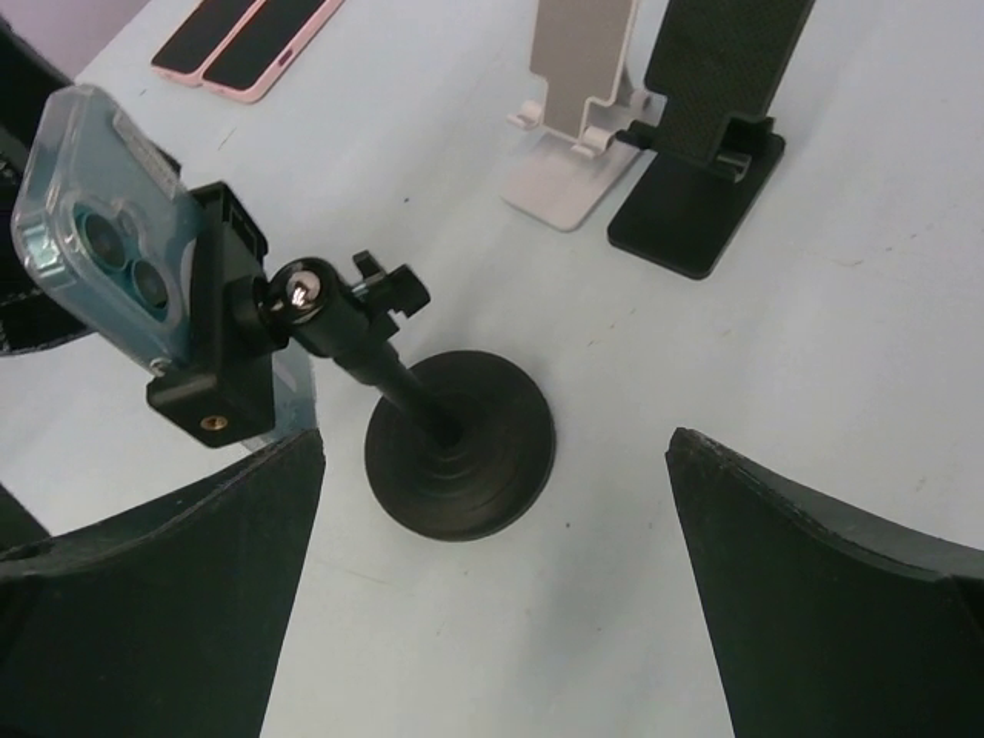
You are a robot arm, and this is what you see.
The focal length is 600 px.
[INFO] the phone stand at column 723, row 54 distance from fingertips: 10.0 in
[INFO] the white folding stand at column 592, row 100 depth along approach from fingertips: 10.3 in
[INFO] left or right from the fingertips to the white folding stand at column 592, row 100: right
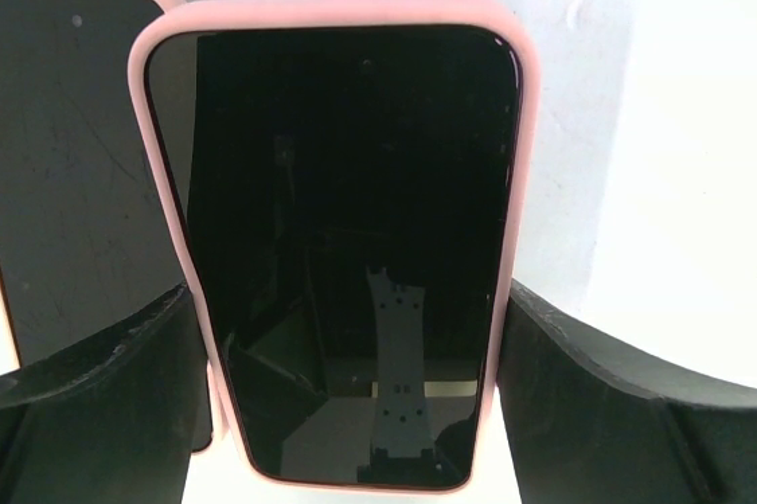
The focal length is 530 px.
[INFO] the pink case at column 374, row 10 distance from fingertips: 3.1 in
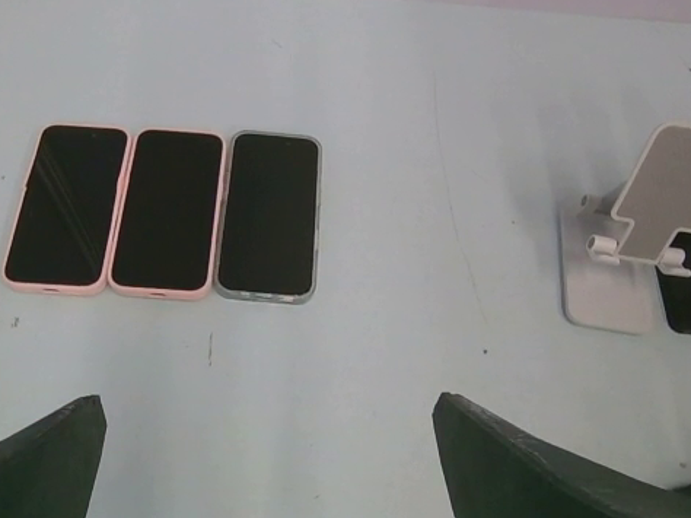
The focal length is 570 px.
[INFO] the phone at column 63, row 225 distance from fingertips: 13.0 in
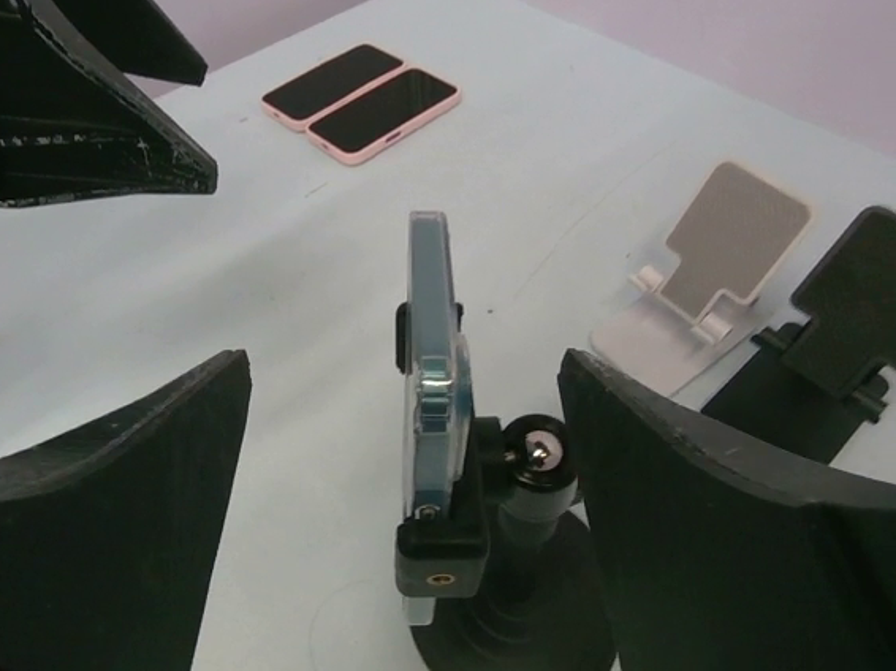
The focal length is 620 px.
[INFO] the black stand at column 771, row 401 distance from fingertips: 13.1 in
